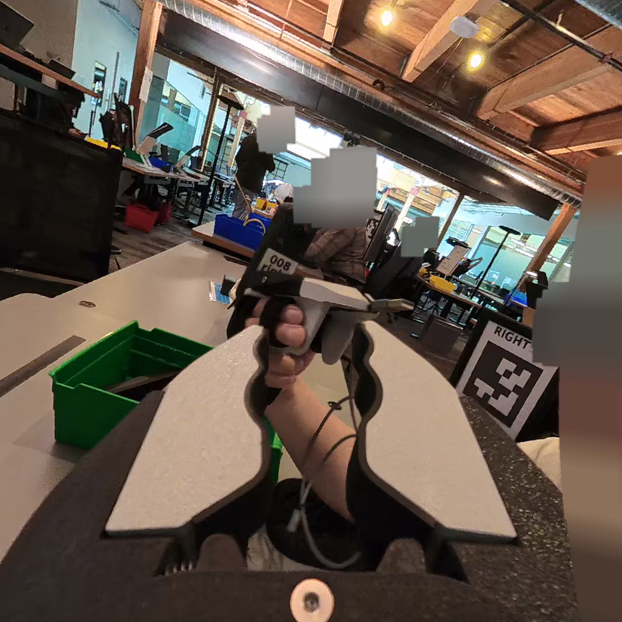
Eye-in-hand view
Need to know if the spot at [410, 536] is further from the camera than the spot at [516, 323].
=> no
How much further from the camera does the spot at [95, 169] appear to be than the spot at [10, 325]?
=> 0.86m
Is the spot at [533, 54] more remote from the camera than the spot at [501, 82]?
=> no
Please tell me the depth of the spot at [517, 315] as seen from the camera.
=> 4.24m
